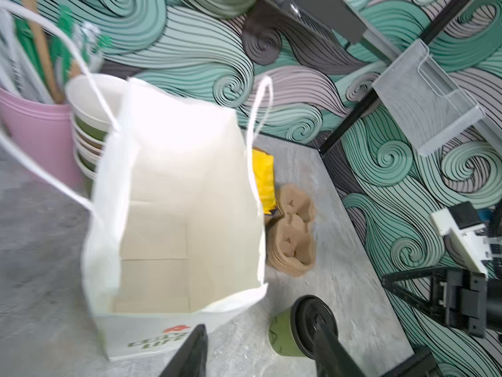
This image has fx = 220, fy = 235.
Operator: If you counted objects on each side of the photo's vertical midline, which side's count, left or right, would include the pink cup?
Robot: left
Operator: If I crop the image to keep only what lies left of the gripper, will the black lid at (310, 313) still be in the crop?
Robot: no
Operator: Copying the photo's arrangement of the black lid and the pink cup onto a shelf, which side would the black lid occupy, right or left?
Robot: right
